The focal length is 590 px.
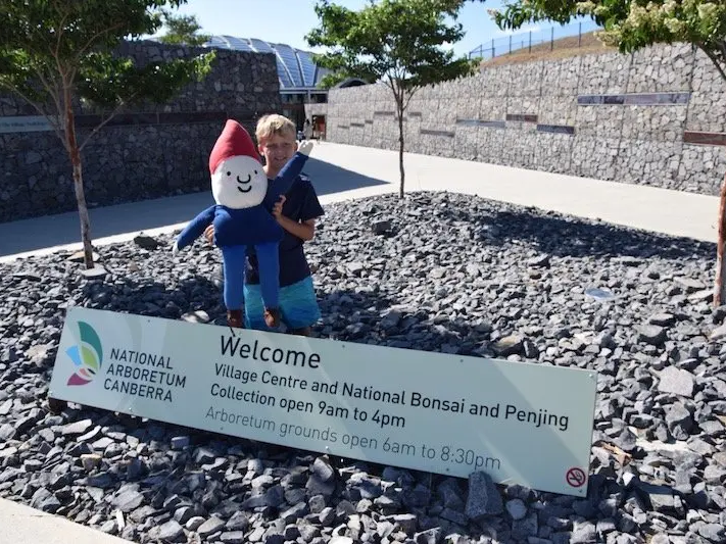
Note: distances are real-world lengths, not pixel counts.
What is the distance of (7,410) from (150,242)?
4752 millimetres

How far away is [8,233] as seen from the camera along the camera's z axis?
10.0 m

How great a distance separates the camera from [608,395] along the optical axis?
12.2 feet

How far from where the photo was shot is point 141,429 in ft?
11.5

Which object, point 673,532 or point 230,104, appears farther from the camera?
point 230,104

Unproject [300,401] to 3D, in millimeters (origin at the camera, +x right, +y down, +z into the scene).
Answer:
(-319, 664, 3048)

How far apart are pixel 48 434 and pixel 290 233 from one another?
1.84 metres

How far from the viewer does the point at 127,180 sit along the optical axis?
44.0ft

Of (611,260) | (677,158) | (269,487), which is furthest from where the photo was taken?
(677,158)

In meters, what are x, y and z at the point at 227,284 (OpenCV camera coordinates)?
(-0.75, 0.07, 3.28)

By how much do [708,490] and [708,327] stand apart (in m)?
2.19

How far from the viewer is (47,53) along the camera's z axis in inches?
236

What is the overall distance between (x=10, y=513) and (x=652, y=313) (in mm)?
4659

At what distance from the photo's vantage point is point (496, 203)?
10958 mm

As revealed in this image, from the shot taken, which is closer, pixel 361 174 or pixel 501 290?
pixel 501 290

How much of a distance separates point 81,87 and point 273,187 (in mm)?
5249

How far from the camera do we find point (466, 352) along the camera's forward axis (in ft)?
14.3

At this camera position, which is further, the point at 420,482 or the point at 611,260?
the point at 611,260

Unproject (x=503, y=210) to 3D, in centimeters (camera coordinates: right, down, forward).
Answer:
(239, -104, 1009)

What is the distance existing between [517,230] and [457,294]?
3.23m

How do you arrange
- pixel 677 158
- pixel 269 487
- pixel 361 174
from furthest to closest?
pixel 361 174
pixel 677 158
pixel 269 487

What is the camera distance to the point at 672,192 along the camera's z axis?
13.1 m

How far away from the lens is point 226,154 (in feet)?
10.2
